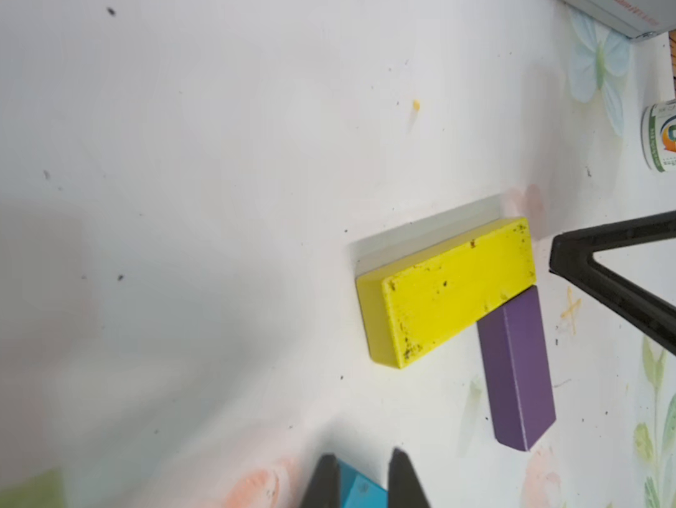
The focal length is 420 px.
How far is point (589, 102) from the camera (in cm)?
26.9
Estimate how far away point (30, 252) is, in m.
0.087
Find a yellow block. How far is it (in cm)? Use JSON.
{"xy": [436, 291], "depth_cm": 14.6}
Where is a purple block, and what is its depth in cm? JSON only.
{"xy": [519, 392], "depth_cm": 17.6}
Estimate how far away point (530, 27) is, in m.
0.224
